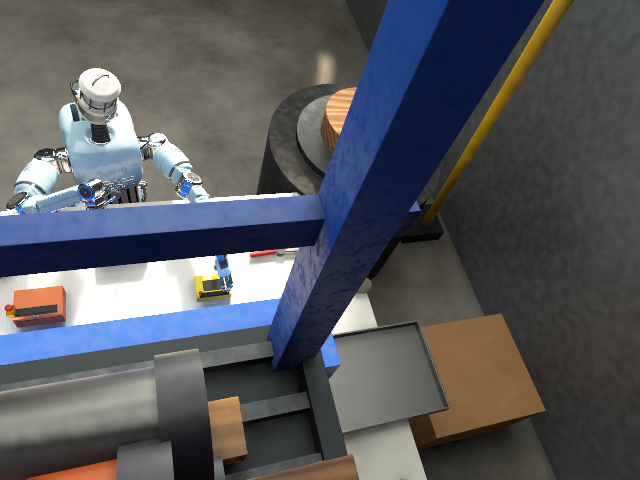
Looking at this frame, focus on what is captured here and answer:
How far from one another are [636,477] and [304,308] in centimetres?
212.8

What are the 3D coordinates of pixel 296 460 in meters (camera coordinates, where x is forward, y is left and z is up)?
(1.365, 0.066, -0.617)

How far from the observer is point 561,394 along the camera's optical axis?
267.9 cm

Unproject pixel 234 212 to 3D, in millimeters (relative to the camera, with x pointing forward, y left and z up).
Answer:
(898, 157, 51)

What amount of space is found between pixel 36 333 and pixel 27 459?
0.625 meters

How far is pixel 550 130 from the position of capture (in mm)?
2581

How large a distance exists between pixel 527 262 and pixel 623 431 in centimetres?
96.3

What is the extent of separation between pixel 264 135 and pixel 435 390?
7.764 ft

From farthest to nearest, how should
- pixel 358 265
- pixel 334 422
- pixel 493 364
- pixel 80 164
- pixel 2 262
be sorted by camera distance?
pixel 493 364
pixel 80 164
pixel 334 422
pixel 358 265
pixel 2 262

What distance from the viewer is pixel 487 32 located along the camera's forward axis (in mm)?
557

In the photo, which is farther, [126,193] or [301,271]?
[126,193]

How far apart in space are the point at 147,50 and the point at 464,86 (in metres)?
3.853

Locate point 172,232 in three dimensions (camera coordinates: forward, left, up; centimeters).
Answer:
(84.9, 25.7, 1.3)

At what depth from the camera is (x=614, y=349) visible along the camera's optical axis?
2.335 meters

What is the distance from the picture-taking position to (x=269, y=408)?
4.670ft

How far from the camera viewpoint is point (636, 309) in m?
2.207

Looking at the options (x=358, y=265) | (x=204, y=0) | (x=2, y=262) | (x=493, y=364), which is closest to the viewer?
(x=2, y=262)

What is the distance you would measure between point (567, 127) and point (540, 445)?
1.817 meters

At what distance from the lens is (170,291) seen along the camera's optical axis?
198.7 cm

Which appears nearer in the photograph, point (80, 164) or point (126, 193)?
point (80, 164)

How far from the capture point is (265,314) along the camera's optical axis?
1659 mm

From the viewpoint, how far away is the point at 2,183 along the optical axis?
2.986m

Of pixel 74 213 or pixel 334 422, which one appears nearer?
pixel 74 213
